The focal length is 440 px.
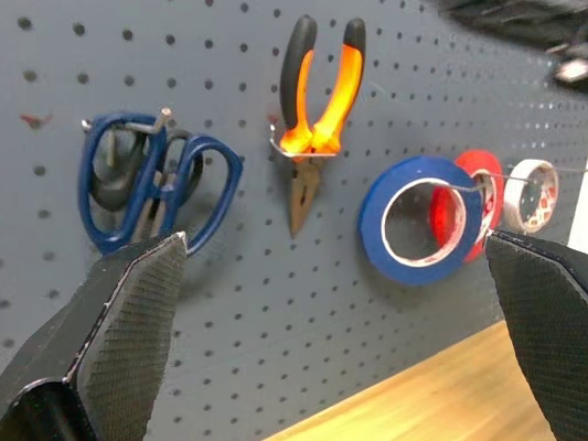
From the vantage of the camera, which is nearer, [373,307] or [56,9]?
[56,9]

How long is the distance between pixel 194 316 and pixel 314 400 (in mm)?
179

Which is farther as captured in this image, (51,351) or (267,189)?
(267,189)

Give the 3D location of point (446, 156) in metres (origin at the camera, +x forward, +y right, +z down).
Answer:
(0.447, 0.157, -0.067)

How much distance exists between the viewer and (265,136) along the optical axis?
0.316 metres

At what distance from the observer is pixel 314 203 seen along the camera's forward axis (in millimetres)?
361

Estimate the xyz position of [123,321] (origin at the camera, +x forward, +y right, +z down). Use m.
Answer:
(0.070, -0.028, 0.016)

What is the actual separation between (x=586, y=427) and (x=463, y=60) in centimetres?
43.0

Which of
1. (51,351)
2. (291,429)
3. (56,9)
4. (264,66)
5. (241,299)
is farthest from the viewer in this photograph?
(291,429)

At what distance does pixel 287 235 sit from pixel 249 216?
0.042 metres

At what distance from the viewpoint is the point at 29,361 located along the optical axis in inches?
2.42

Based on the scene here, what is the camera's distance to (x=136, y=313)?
0.247 feet

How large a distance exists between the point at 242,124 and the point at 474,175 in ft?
0.885

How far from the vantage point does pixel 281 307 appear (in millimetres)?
380

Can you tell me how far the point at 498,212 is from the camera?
1.649 feet

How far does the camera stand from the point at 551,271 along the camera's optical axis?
0.079 m

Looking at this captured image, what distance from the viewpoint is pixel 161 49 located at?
0.856 ft

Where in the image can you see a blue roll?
[420,218]
